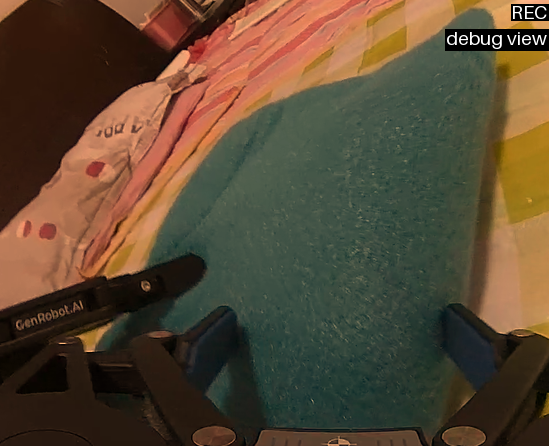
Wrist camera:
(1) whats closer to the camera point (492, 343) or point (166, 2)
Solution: Point (492, 343).
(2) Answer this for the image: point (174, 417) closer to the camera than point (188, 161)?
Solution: Yes.
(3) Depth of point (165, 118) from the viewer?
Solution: Around 886 mm.
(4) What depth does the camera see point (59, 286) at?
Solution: Around 626 mm.
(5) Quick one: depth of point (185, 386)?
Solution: Around 74 mm.
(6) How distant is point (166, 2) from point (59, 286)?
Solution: Around 1245 mm.
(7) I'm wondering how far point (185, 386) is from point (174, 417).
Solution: Around 9 mm.
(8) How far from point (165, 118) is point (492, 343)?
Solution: Around 886 mm.
